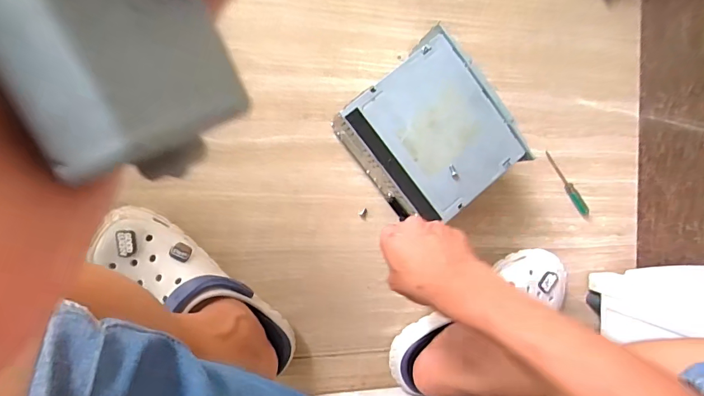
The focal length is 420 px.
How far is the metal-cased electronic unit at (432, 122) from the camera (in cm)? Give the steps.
Opposite edges: (386, 75), (478, 194)
Real span ≈ 18.5 cm
Apparent span = √((478 - 386)² + (194 - 75)²) = 150 px
Depth = focal length × real span / apparent span = 420 × 18.5 / 150 = 51.8 cm
